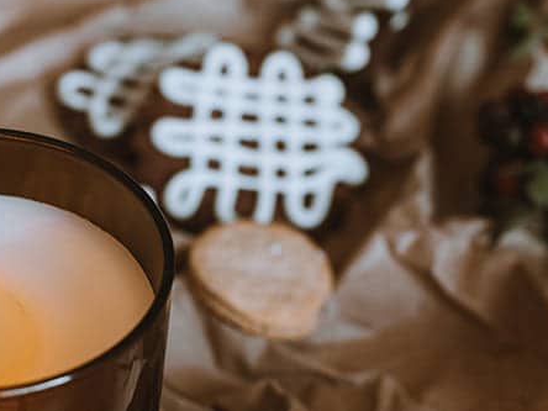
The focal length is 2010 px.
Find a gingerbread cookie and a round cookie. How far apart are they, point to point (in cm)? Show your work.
Gingerbread cookie: pixel (247, 142), depth ~ 55.1 cm
Round cookie: pixel (262, 277), depth ~ 51.1 cm
Gap across the image ~ 3.6 cm
Depth gap = 55.1 - 51.1 = 4.0 cm
Total distance = sqrt(gap across the image**2 + depth gap**2) = sqrt(3.6**2 + 4.0**2) = 5.4 cm
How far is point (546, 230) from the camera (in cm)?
52.3
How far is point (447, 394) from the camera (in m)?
0.491
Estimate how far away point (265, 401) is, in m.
0.480
